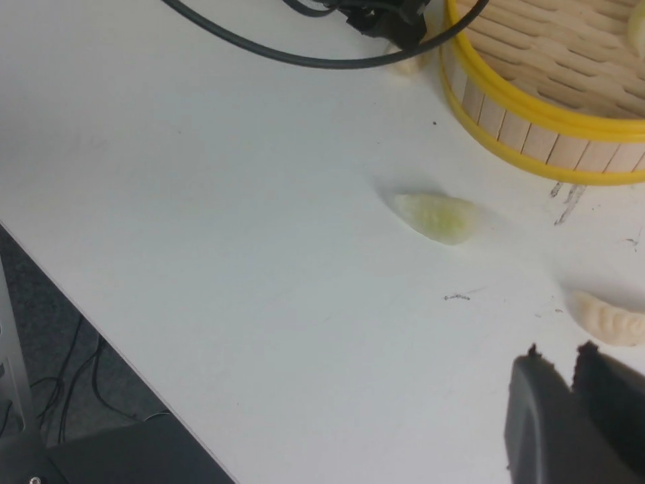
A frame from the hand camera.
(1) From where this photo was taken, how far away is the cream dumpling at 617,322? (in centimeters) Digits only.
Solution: 36.8
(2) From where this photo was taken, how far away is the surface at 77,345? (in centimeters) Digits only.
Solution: 129.3
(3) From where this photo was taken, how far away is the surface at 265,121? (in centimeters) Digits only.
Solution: 48.4
